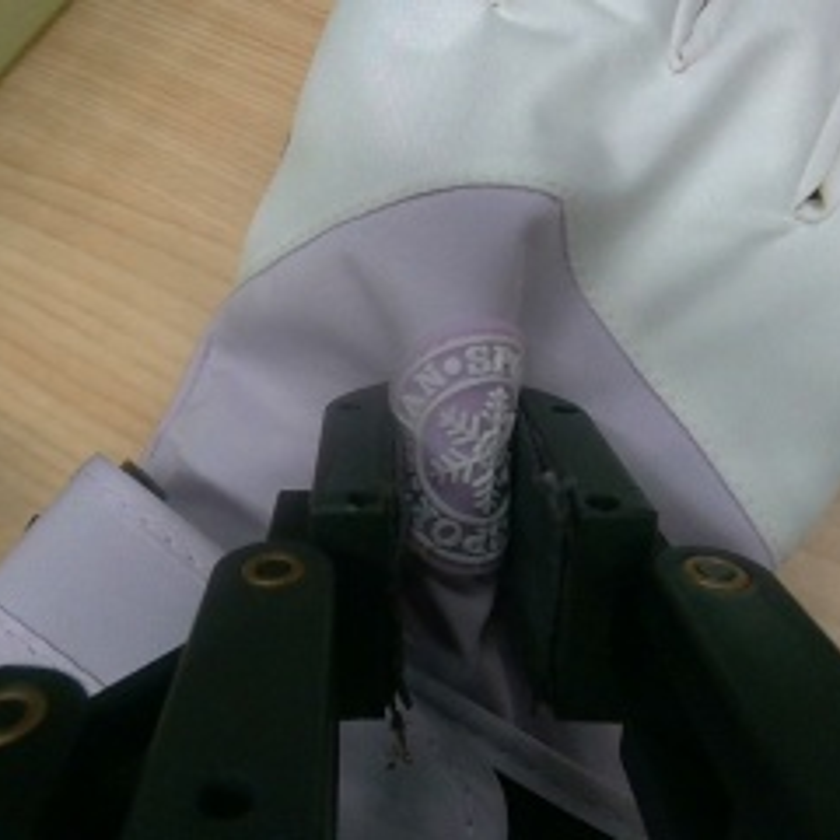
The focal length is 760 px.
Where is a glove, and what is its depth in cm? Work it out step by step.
Position in the image: (638, 204)
Edges: (284, 166), (837, 481)
Apparent size = sqrt((837 - 284)**2 + (481 - 166)**2) = 636 px
True size ~ 9.7 cm
Distance from the camera = focal length * true size / apparent size = 760 * 9.7 / 636 = 11.6 cm
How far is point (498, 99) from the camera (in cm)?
10.2
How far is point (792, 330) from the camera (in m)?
0.114
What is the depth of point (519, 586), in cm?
8.9
